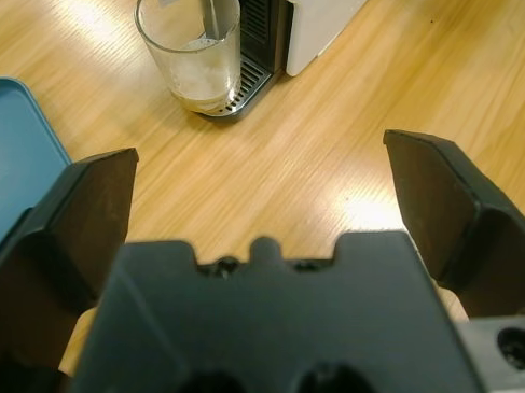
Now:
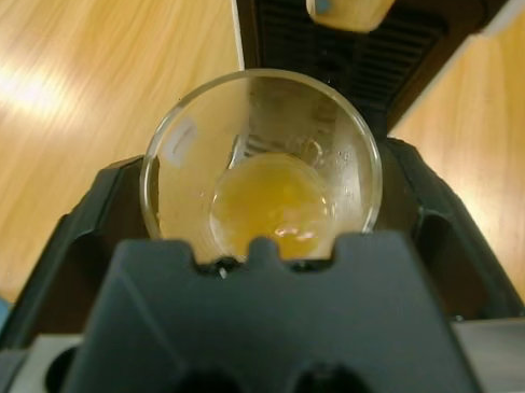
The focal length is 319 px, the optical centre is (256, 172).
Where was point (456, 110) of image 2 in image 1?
[341, 79]
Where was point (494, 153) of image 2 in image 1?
[350, 111]
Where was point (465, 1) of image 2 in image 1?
out of view
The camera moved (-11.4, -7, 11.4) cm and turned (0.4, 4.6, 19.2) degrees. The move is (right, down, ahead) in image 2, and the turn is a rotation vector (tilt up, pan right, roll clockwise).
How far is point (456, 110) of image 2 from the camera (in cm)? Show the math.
In image 1: (341, 79)
Lens distortion: small
Without the rotation = (341, 79) rotated by (-0.4, -4.6, -19.2) degrees = (280, 64)
Parallax in x = 280 - 456 = -176 px
Pixels from centre = 280 - 256 = 24 px
Depth = (focal length * move right - pixels from centre * move ahead) / parallax = (319 * (-11.4) - 24 * 11.4) / (-176) = (-3636.6 - 273.6) / (-176) = -3910.2 / (-176) = 22.2 cm
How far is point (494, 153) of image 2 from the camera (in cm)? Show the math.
In image 1: (350, 111)
Lens distortion: small
Without the rotation = (350, 111) rotated by (-0.4, -4.6, -19.2) degrees = (299, 92)
Parallax in x = 299 - 494 = -195 px
Pixels from centre = 299 - 256 = 43 px
Depth = (focal length * move right - pixels from centre * move ahead) / parallax = (319 * (-11.4) - 43 * 11.4) / (-195) = (-3636.6 - 490.2) / (-195) = -4126.8 / (-195) = 21.2 cm
